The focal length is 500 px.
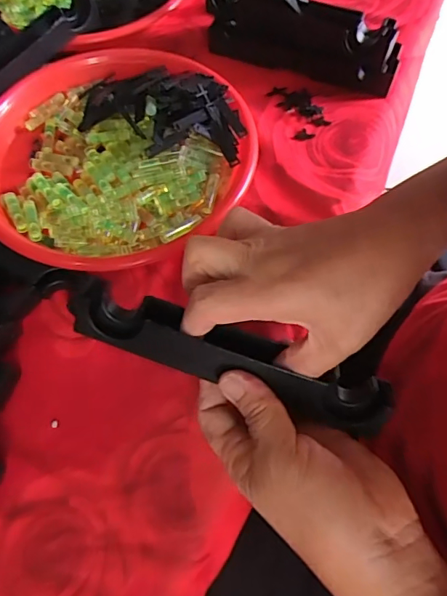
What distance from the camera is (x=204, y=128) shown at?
0.435 metres

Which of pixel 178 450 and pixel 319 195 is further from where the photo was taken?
pixel 319 195

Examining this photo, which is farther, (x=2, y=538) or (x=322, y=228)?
(x=2, y=538)

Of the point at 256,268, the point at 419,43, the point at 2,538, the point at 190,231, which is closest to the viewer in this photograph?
the point at 256,268

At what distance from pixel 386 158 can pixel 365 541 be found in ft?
1.212

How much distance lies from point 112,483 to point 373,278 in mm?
216

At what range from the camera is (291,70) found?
505 millimetres

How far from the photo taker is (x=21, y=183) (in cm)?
43.9

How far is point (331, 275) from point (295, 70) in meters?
0.327

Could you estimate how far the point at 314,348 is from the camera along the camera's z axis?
0.940 ft

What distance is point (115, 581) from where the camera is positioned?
1.032ft

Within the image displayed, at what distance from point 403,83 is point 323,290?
0.369 metres

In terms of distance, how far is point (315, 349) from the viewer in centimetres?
28.7

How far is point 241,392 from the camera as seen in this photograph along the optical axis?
294 mm

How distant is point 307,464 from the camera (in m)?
0.260

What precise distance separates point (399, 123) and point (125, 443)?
41.3cm

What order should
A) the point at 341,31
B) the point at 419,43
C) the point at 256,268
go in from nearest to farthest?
the point at 256,268, the point at 341,31, the point at 419,43

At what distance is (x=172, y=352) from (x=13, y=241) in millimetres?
187

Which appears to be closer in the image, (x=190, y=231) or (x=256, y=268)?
(x=256, y=268)

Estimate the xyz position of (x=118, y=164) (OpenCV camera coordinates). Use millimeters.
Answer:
(-96, -121, 436)

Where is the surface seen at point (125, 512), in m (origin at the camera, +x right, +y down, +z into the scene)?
(-0.064, 0.138, 0.332)

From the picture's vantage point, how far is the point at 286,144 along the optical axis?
468mm

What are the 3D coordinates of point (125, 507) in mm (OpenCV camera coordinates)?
(-65, 136, 333)
